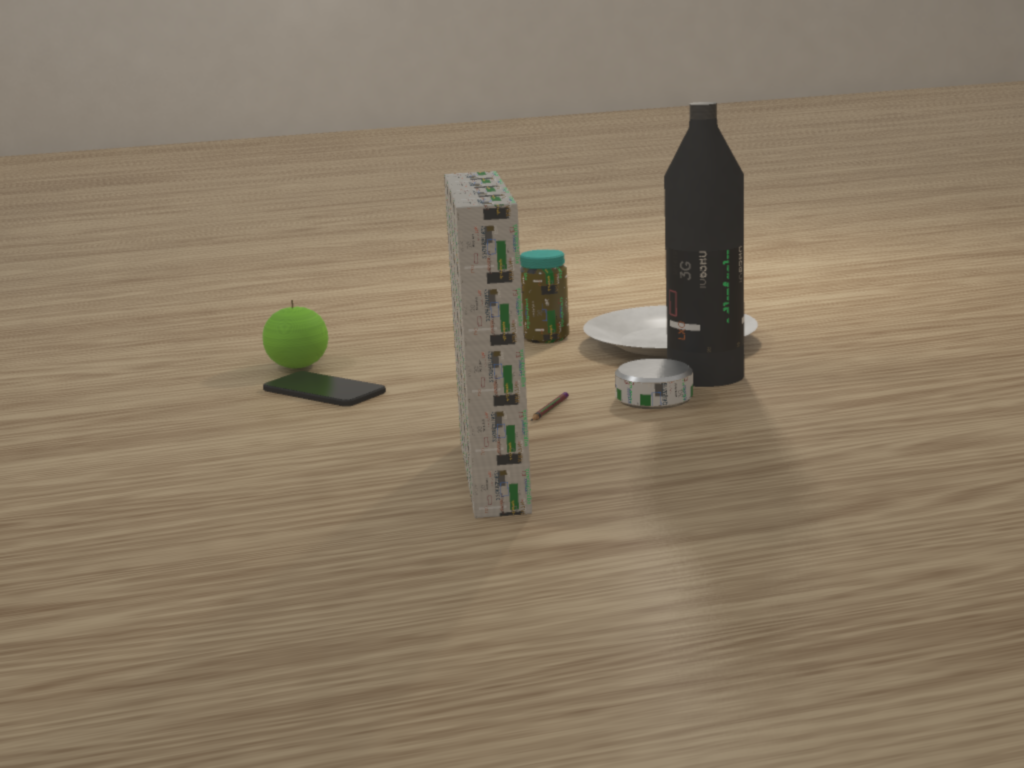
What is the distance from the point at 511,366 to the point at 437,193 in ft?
6.366

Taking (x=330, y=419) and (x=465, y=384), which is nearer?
(x=465, y=384)

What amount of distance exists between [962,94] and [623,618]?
4.034 metres

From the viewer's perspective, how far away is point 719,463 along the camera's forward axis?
4.382 feet

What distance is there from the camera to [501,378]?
1197 millimetres

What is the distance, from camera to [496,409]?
1204 millimetres

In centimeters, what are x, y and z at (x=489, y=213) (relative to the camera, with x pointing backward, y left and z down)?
(-115.7, 1.9, -14.1)

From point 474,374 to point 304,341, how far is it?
55.5cm

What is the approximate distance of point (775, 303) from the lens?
76.62 inches

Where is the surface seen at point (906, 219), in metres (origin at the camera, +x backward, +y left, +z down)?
(-2.511, -0.707, -0.295)

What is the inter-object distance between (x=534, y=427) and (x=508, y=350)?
289 mm

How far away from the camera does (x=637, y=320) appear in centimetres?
184.2

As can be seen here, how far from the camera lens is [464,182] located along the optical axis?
128.8cm

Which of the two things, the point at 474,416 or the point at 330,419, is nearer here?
the point at 474,416

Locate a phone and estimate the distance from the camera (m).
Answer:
(324,388), 1.618 m

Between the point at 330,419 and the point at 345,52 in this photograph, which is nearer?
the point at 330,419

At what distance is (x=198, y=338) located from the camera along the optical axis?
1913 mm

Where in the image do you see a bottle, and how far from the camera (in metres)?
(705, 253), 1.535 metres

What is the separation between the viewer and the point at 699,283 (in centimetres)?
154.6
